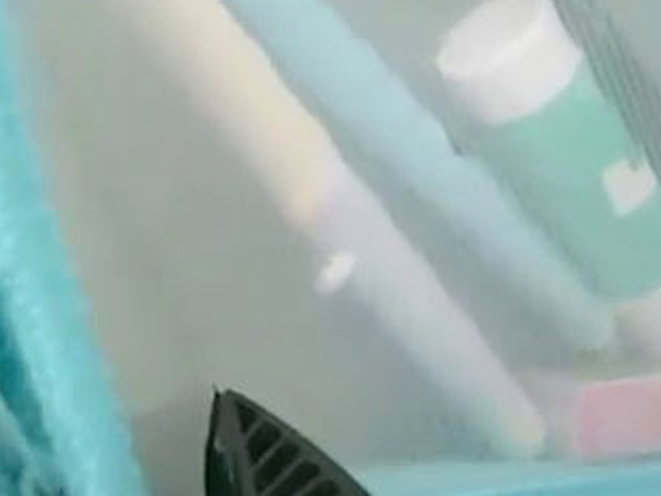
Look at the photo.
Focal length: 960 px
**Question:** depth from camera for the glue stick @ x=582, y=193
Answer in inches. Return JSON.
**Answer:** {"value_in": 7}

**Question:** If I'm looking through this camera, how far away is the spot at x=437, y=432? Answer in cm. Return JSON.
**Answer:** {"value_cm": 17}

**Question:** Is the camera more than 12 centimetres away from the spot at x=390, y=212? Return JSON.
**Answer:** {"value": true}

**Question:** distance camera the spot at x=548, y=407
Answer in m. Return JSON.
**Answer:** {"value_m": 0.18}

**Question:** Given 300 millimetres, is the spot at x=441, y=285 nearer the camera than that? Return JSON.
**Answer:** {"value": true}

